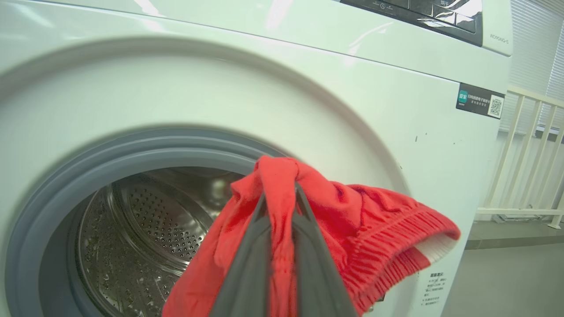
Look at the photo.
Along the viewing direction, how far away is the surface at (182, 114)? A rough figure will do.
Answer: 15 centimeters
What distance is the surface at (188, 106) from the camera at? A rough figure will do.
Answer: 15 centimeters
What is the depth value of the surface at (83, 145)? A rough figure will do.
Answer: 15 centimeters
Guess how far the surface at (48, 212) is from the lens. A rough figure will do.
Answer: 16 centimeters
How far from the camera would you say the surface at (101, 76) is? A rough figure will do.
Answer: 14 centimeters
